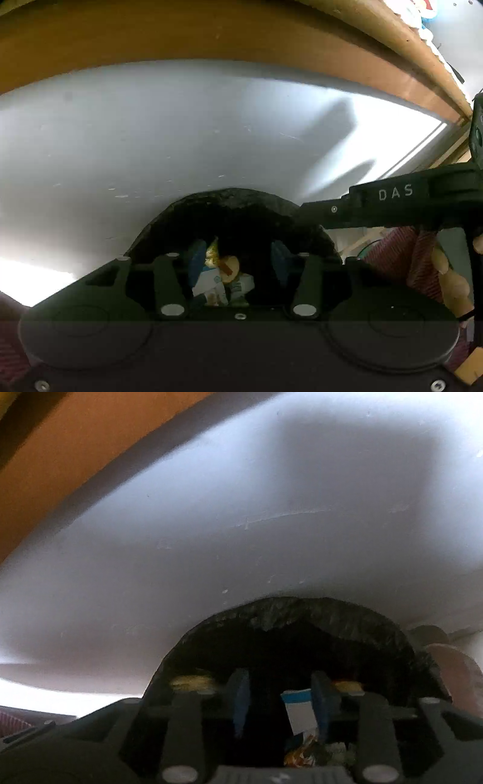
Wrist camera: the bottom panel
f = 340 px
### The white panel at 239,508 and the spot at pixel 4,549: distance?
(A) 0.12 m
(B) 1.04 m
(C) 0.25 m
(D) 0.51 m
A

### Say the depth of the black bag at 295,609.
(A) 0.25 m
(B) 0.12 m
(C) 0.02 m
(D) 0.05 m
A

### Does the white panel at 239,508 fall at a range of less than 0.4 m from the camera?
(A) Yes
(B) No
A

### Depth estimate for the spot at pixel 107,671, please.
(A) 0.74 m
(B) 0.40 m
B

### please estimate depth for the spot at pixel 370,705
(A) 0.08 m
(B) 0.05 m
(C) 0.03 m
A

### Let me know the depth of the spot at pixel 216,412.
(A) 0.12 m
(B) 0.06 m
A

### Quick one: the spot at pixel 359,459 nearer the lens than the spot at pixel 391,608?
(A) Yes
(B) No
A

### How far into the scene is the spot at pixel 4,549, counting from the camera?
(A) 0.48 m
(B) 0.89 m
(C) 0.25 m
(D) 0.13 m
D

